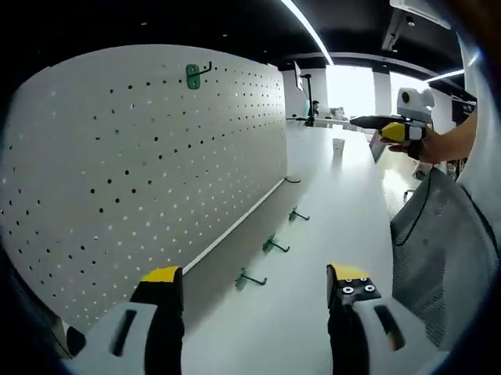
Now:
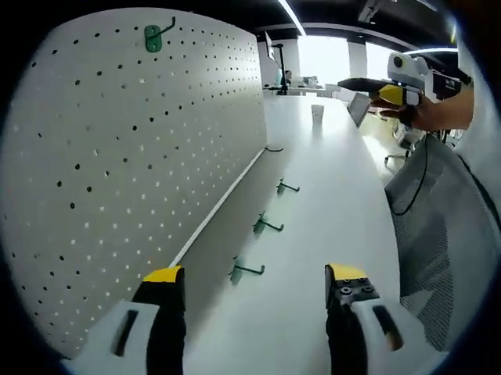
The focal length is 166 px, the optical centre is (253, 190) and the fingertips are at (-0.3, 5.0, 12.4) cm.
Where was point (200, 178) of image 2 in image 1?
[213, 205]
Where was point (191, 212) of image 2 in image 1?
[202, 233]
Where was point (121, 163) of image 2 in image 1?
[146, 184]
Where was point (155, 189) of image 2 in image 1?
[172, 210]
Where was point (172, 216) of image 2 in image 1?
[184, 235]
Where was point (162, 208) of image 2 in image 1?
[176, 226]
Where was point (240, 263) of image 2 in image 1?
[247, 273]
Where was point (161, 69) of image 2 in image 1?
[199, 104]
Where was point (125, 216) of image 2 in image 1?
[144, 227]
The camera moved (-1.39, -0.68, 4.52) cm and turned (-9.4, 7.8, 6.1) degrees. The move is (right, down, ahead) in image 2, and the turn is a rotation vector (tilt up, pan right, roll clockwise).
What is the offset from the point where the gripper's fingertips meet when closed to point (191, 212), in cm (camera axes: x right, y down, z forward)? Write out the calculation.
Same point in image 1: (202, 233)
Lens distortion: small
Corrected for the turn = (202, 233) rotated by (9.4, -7.8, -6.1) degrees = (182, 213)
Shift in x = 182 - 191 = -9 px, too small to triangulate
Depth: about 25.7 cm
Right of the camera: about -10.1 cm
Down from the camera: about 3.5 cm
From the fingertips = (right, down, depth) - fingertips = (-10.1, 3.5, 25.7) - (-0.3, 5.0, 12.4) = (-9.8, -1.5, 13.3) cm
Between the fingers? no
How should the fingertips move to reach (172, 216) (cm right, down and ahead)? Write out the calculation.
Same point in image 1: (184, 235)
Lens distortion: small
Corrected for the turn = (184, 235) rotated by (9.4, -7.8, -6.1) degrees = (163, 217)
Shift in x = 163 - 172 = -9 px, too small to triangulate
Depth: about 21.9 cm
Right of the camera: about -11.7 cm
Down from the camera: about 3.8 cm
From the fingertips = (right, down, depth) - fingertips = (-11.7, 3.8, 21.9) - (-0.3, 5.0, 12.4) = (-11.4, -1.2, 9.5) cm
Between the fingers? no
